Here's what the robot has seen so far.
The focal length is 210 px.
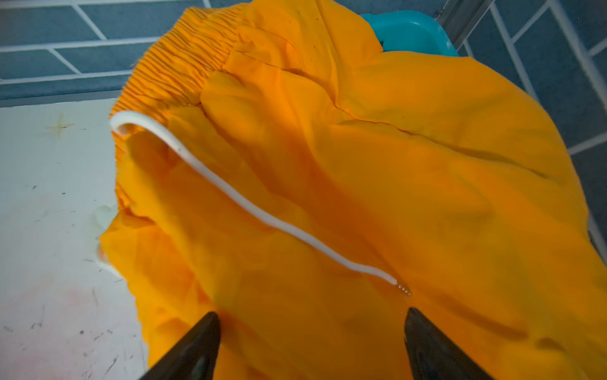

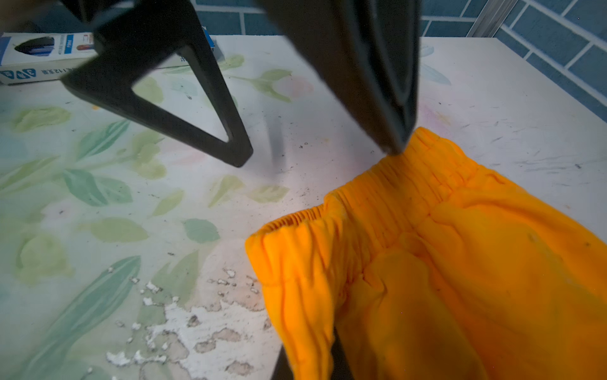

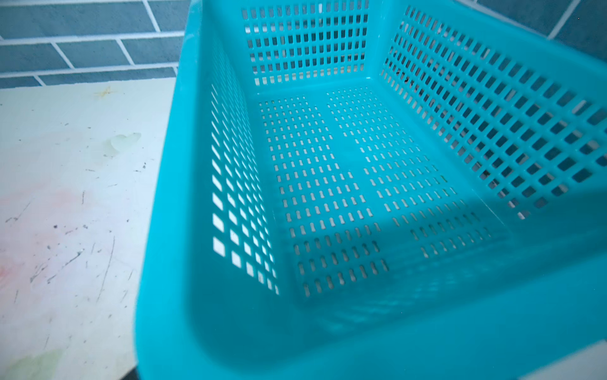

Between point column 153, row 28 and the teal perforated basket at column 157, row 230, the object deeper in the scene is point column 153, row 28.
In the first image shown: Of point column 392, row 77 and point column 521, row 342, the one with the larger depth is point column 392, row 77.
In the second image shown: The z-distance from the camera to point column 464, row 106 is 26 centimeters.
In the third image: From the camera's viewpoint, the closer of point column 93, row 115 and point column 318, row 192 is point column 318, row 192.
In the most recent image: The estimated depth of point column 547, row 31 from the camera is 22 centimeters.
